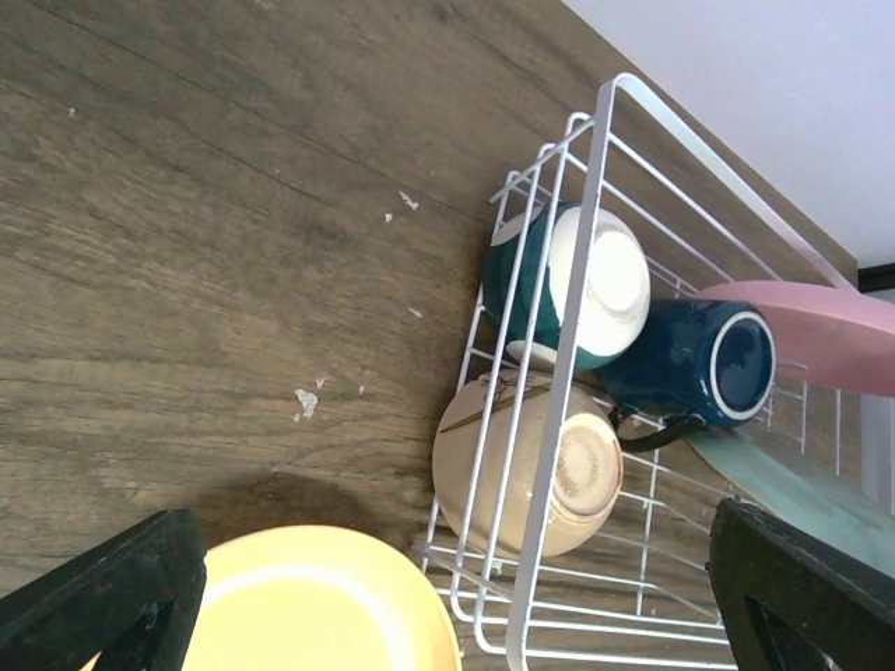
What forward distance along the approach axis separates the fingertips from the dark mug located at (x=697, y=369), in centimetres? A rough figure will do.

approx. 23 centimetres

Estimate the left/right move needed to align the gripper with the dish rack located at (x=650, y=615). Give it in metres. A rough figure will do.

right by 0.16 metres

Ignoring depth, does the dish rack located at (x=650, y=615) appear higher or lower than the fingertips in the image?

lower

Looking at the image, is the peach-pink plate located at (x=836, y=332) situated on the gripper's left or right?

right

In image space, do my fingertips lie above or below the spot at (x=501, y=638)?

above

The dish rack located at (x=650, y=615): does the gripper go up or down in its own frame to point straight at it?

down

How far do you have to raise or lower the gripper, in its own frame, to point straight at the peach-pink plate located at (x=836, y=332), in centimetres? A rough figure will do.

down by 7 centimetres

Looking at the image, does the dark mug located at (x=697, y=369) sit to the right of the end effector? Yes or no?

yes

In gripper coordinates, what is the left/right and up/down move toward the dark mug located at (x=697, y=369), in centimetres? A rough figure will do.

right by 15 centimetres, then down by 9 centimetres

